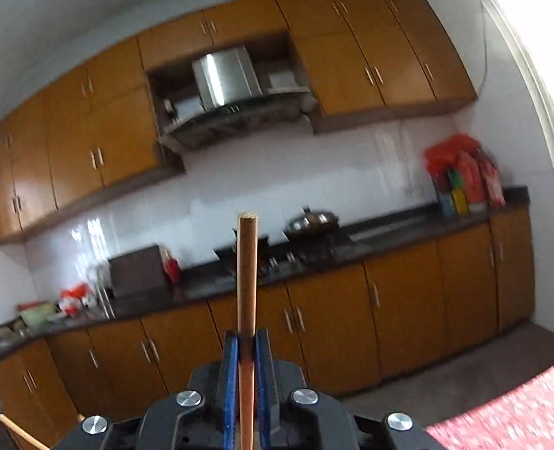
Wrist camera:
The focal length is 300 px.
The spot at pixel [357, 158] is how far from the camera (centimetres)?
~194.4 centimetres
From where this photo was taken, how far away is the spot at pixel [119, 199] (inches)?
~77.1 inches
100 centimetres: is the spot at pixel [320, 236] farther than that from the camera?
Yep
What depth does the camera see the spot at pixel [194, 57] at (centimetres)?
~162.5 centimetres
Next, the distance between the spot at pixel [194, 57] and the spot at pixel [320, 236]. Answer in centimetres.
~130.5 centimetres
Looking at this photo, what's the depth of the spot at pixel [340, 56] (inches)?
~61.8 inches
